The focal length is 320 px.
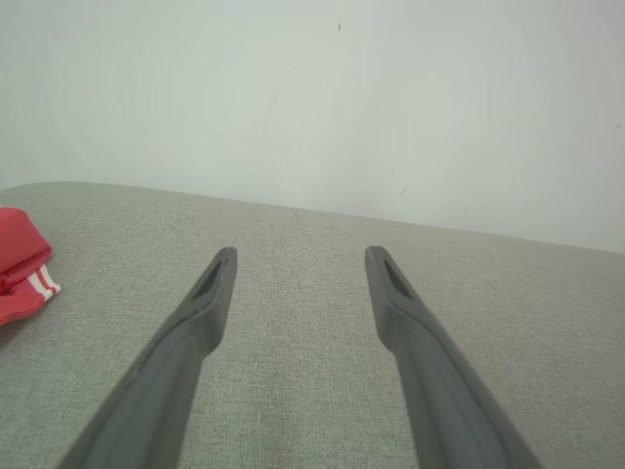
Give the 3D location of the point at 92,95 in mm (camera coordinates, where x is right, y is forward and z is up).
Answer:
(-361, 497, 229)

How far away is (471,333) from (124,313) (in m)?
0.280

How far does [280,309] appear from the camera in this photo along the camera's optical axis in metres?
0.251

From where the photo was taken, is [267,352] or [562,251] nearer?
[267,352]

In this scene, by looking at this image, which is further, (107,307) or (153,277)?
(153,277)

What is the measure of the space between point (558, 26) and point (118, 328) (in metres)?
0.747

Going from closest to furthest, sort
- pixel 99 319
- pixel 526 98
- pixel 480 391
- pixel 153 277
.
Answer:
pixel 480 391
pixel 99 319
pixel 153 277
pixel 526 98

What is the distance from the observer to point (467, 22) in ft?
1.677

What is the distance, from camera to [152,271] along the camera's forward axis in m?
0.263

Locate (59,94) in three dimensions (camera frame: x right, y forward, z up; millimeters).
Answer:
(-414, 490, 230)

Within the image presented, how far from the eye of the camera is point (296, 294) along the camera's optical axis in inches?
10.67

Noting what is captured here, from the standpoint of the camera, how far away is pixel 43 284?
0.740 feet

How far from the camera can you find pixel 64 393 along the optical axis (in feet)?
0.547

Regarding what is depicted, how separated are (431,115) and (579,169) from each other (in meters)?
0.347

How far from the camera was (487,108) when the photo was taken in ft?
1.887

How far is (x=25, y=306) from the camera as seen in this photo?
0.632 ft

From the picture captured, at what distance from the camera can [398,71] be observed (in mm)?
533

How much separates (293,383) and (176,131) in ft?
1.606

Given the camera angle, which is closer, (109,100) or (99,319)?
(99,319)

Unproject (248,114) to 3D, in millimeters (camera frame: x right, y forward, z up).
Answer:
(-109, 539, 204)

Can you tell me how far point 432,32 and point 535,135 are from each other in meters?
0.281

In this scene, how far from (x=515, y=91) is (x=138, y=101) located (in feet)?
2.118

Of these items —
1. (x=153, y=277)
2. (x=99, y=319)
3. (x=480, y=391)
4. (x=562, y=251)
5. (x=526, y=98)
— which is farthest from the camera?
(x=526, y=98)
